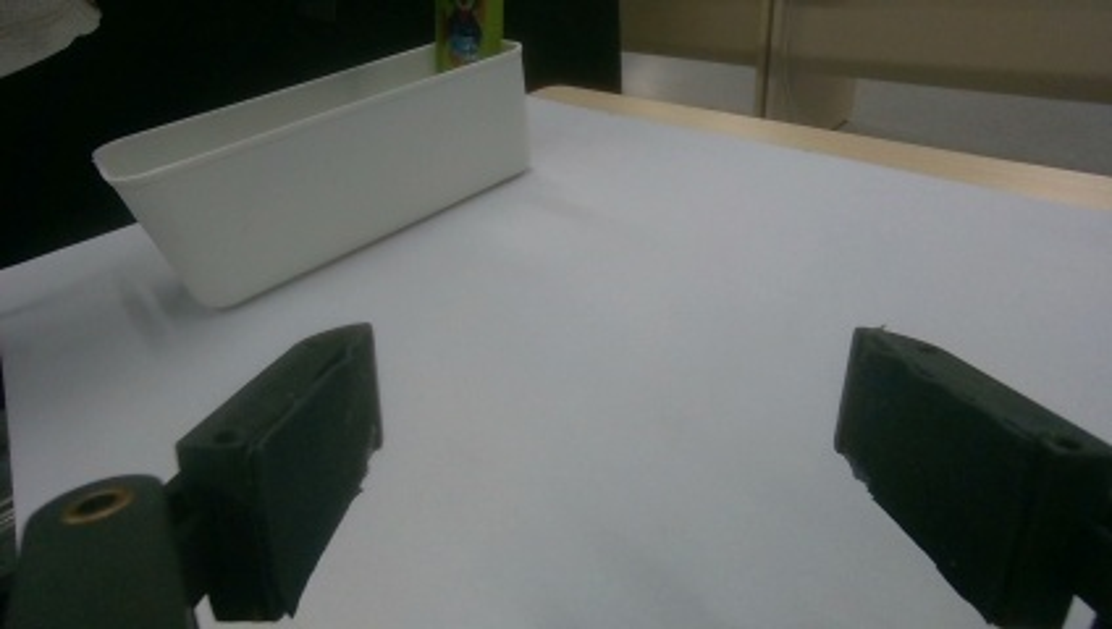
Input: length the long white bin please
Roughly is fine. Tell me briefly.
Output: close to 25 cm
Input: Estimate how far from the lens the long white bin is. Roughly is fine. Tell me briefly.
Output: Around 34 cm.
